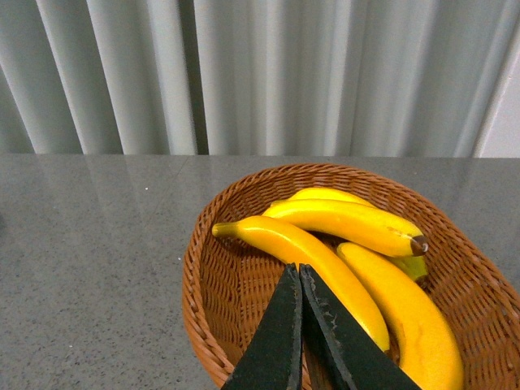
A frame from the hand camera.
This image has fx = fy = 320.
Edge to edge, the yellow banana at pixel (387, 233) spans 0.037 metres.
